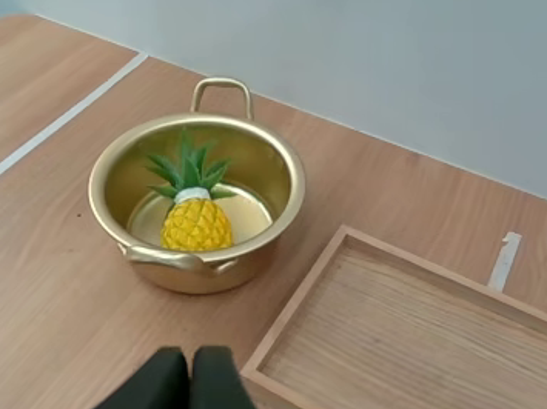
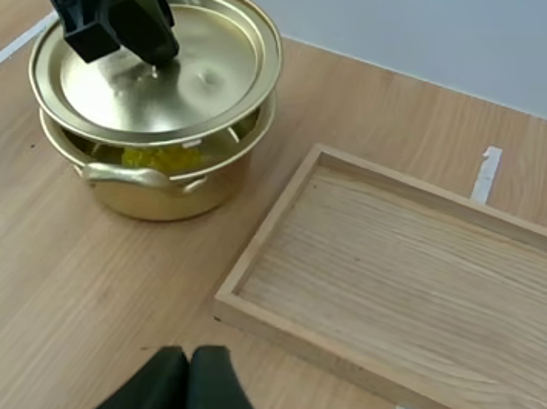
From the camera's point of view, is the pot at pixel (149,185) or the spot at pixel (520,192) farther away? The spot at pixel (520,192).
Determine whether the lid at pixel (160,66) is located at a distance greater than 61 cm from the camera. No.
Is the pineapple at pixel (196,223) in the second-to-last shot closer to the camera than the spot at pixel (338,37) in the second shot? Yes.
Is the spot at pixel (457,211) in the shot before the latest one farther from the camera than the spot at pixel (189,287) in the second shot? Yes.
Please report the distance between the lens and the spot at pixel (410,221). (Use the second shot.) 44.1 cm.
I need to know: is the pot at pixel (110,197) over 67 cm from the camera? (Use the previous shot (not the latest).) No.
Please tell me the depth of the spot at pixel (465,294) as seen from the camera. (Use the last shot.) 40.3 cm.
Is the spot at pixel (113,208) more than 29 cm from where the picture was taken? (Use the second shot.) Yes.
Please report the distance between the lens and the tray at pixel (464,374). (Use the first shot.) 42.3 cm.
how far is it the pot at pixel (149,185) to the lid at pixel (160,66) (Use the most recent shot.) 9.6 cm.
